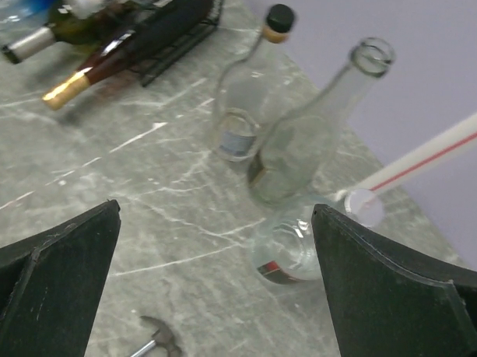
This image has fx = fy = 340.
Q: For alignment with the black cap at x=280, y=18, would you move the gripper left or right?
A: right
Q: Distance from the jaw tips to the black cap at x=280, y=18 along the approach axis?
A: 22.8 cm
